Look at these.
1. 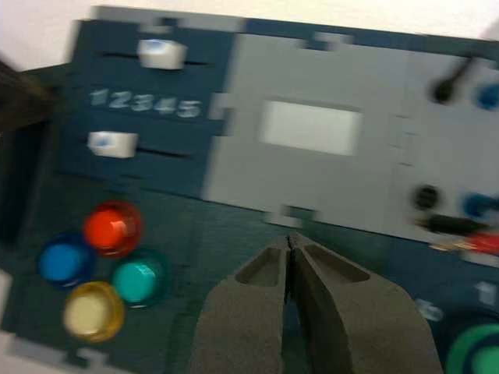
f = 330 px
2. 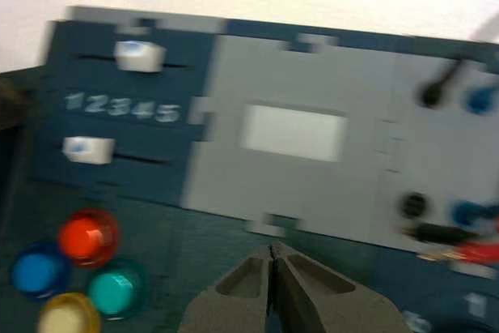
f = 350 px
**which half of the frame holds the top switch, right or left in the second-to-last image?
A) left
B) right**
A

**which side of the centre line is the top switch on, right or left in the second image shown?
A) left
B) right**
A

